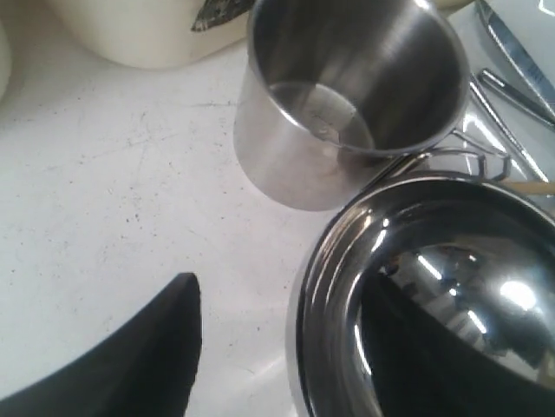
Q1. to point at the slimmer steel handle at 512,90 how must the gripper move in left right and up down
A1. Needs 13.5 cm to the right and 3.7 cm up to point at the slimmer steel handle at 512,90.

Q2. Give the two-axis move, ignoring depth, that centers the gripper on the cream plastic tub at 140,35.
A2. 6.0 cm to the left and 6.9 cm up should do it.

Q3. need to line the fingers up with the polished round steel bowl at 486,261, which way, left or right?
A3. Right for the polished round steel bowl at 486,261.

Q4. What would it take, sideways and vertically, for the arm to point at the flat steel knife at 519,53?
A4. Go 14.3 cm to the right and 5.7 cm up.

Q5. How far off is the slimmer steel handle at 512,90 from whoever took this picture?
A5. It's roughly 25.1 cm from the lens.

